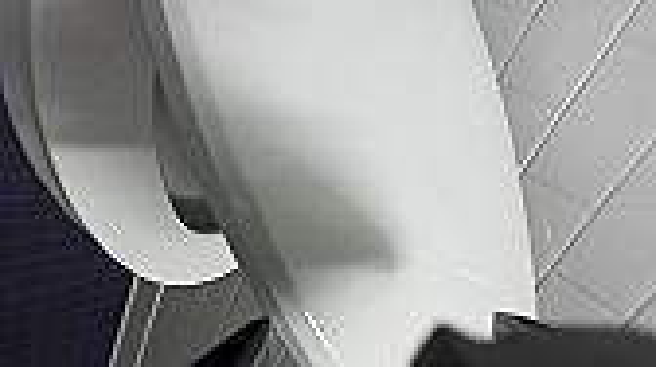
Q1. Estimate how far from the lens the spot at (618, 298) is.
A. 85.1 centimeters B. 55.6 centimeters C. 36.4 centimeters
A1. C

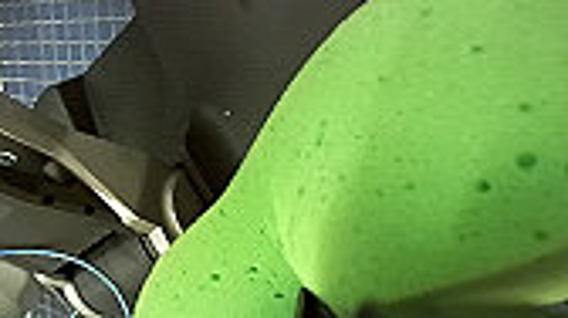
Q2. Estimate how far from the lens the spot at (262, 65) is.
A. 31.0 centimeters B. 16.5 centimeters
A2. A

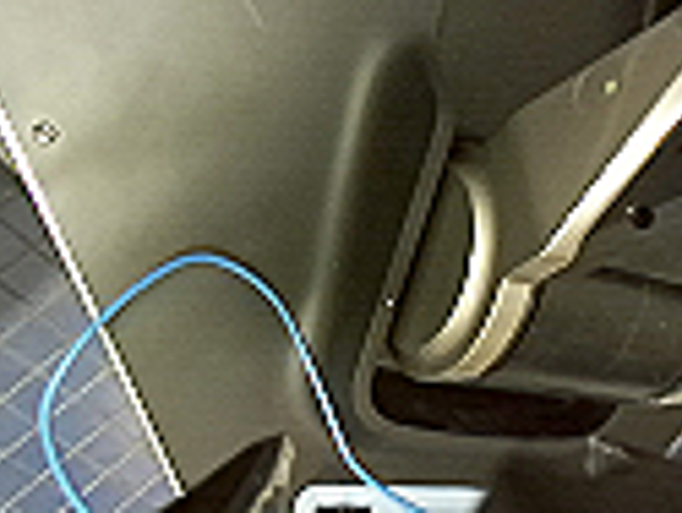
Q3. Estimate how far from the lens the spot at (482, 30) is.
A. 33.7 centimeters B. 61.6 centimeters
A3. A

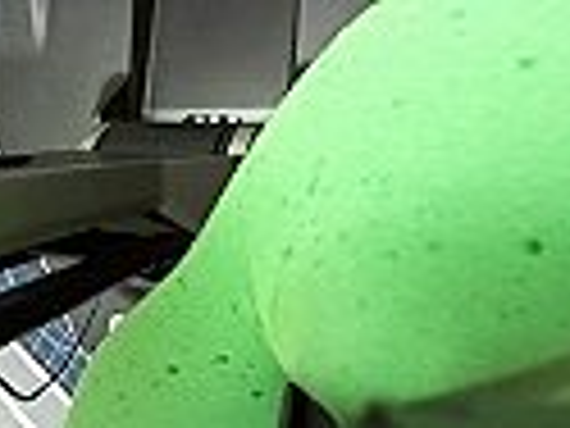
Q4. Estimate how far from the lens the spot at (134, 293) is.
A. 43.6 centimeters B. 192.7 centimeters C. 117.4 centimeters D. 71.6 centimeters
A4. A

